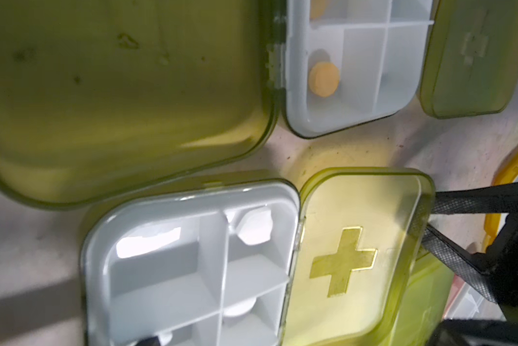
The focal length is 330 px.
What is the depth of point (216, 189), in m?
0.10
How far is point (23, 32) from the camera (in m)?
0.07
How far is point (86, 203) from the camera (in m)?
0.08
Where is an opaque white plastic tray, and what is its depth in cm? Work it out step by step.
Pixel: (168, 267)
Edge pixels: (86, 312), (283, 299)
Apparent span = √((283 − 86)² + (312 − 299)²) = 197 px
Physical span ≈ 6.5 cm
Depth = focal length × physical span ÷ apparent span = 330 × 6.5 ÷ 197 = 10.9 cm
